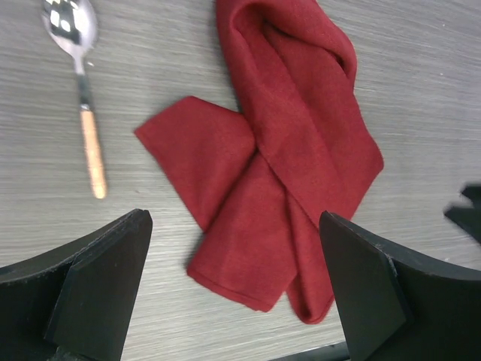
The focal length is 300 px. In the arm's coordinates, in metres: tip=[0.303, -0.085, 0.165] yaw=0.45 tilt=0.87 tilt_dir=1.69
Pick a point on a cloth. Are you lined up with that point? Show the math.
Cloth: at (256, 174)
Spot straight below the gripper: (179, 190)
Offset right in the picture ≈ 0.074 m
Offset up in the picture ≈ 0.016 m
Picture right, in the arm's axes = (cos(yaw), sin(yaw)) = (cos(0.45), sin(0.45)) = (0.900, 0.435)
Picture up, in the arm's axes = (-sin(yaw), cos(yaw)) = (-0.435, 0.900)
Move = offset right · picture right + offset up · picture up = 0.074 · (0.900, 0.435) + 0.016 · (-0.435, 0.900) = (0.060, 0.047) m
New position = tip + move = (0.303, -0.085) + (0.060, 0.047) = (0.363, -0.038) m
Length of the move = √(0.060² + 0.047²) = 0.076 m
Lined up (within 0.02 m)? 0.076 ≥ 0.02, so no
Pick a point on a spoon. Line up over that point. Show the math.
Spoon: at (69, 19)
Spot straight below the gripper: (179, 190)
Offset right in the picture ≈ -0.086 m
Offset up in the picture ≈ 0.136 m
Picture right, in the arm's axes = (cos(yaw), sin(yaw)) = (cos(0.45), sin(0.45)) = (0.900, 0.435)
Picture up, in the arm's axes = (-sin(yaw), cos(yaw)) = (-0.435, 0.900)
Move = offset right · picture right + offset up · picture up = -0.086 · (0.900, 0.435) + 0.136 · (-0.435, 0.900) = (-0.137, 0.085) m
New position = tip + move = (0.303, -0.085) + (-0.137, 0.085) = (0.166, 0.000) m
Length of the move = √((-0.137)² + 0.085²) = 0.161 m
Lined up already (within 0.02 m)? 0.161 ≥ 0.02, so no
